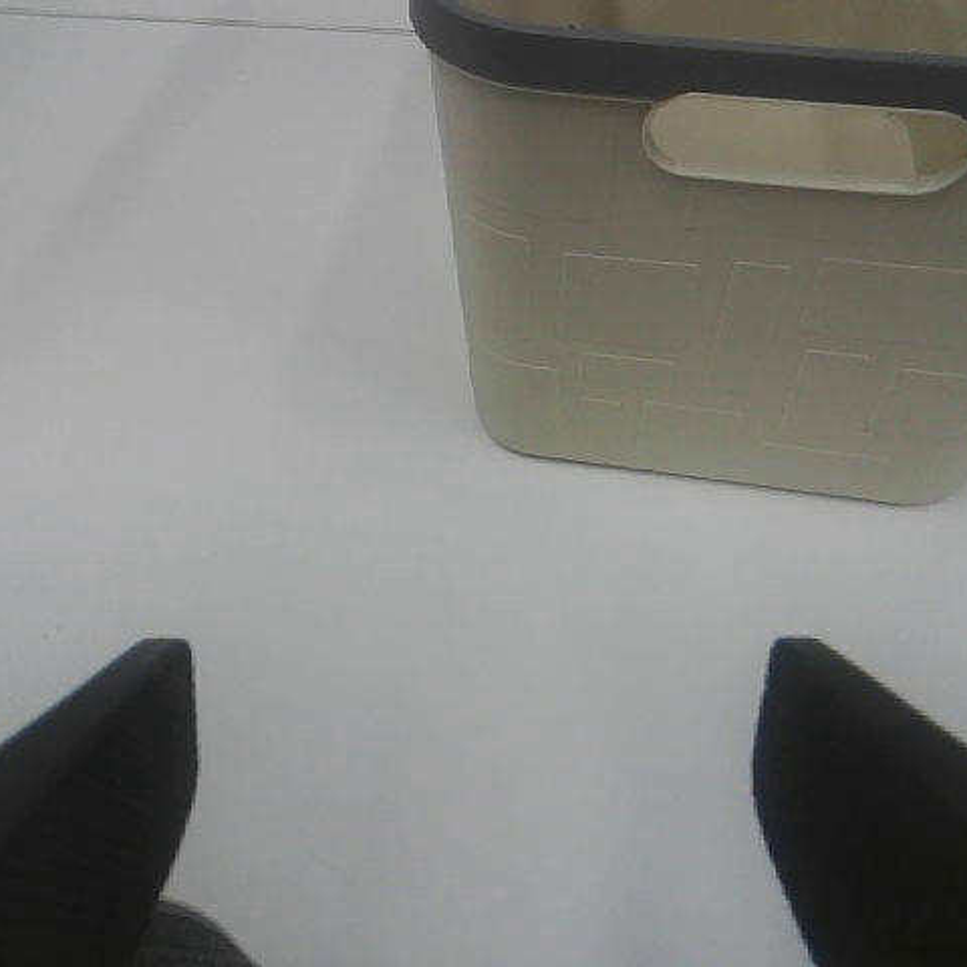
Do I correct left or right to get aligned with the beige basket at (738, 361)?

Right.

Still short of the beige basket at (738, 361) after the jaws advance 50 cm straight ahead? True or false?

False.

